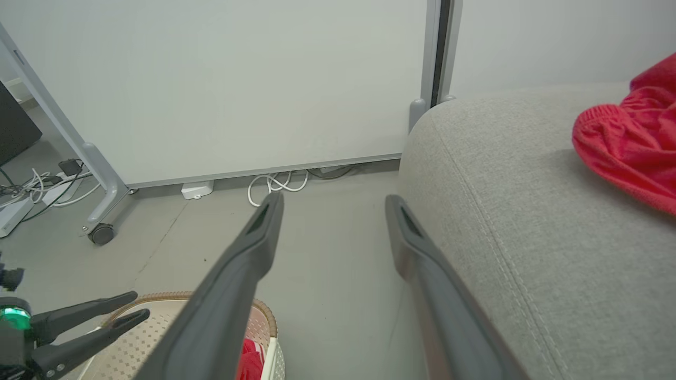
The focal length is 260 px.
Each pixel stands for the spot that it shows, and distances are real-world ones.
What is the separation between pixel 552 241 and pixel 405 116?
0.568m

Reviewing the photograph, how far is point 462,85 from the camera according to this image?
2.123ft

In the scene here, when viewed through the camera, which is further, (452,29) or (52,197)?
(52,197)

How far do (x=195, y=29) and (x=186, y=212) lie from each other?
52.0cm

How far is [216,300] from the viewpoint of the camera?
0.063 metres

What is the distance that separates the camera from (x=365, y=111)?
2.249 feet

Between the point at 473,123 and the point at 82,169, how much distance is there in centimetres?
149.9

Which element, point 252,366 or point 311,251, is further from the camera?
point 311,251

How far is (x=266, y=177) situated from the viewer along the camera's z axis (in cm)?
88.5

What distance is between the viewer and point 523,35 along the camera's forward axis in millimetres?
568

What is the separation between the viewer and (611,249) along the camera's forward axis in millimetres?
160

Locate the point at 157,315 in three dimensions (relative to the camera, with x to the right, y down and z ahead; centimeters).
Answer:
(-29.5, 21.1, 41.4)

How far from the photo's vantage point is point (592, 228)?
0.175 m

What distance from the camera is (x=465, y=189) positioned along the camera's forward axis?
25.6cm

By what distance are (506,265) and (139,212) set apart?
1000 millimetres

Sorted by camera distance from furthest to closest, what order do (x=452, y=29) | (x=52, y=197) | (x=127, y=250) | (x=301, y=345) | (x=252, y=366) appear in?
(x=52, y=197)
(x=127, y=250)
(x=452, y=29)
(x=301, y=345)
(x=252, y=366)

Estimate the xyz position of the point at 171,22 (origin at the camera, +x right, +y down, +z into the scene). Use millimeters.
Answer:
(-357, -359, 543)

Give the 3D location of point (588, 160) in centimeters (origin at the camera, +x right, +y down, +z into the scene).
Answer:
(19.6, -2.2, 19.1)

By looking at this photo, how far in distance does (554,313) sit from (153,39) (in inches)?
31.35

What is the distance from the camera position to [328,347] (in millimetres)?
463

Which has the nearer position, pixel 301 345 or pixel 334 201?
pixel 301 345

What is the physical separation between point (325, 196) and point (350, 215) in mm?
114

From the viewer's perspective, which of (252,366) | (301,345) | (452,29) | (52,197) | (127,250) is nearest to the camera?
(252,366)
